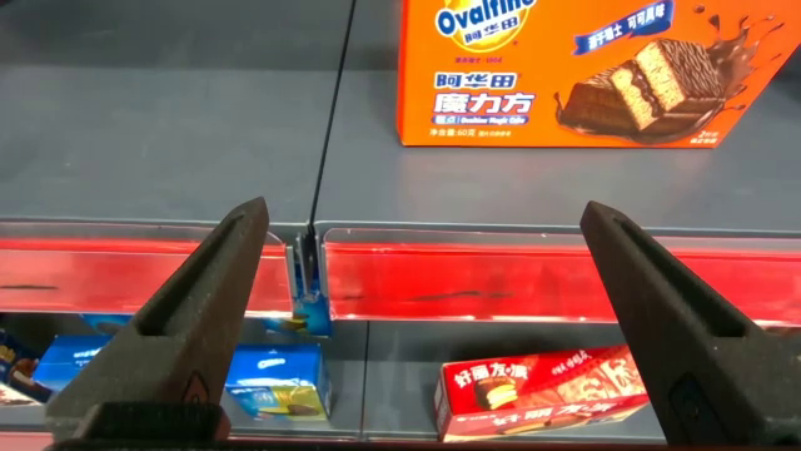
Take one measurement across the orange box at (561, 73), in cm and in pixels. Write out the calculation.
Actual size: about 18.7 cm
Opposite edges: (399, 73), (775, 73)
Size in pixels = 775 - 399 = 376 px
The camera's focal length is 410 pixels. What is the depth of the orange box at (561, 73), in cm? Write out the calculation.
Distance = focal length * actual size / size in pixels = 410 * 18.7 / 376 = 20.4 cm
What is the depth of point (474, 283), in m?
0.207
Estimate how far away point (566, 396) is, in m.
0.457
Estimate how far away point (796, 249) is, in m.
0.202
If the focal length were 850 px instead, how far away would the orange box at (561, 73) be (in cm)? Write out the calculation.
Distance = focal length * actual size / size in pixels = 850 * 18.7 / 376 = 42.3 cm
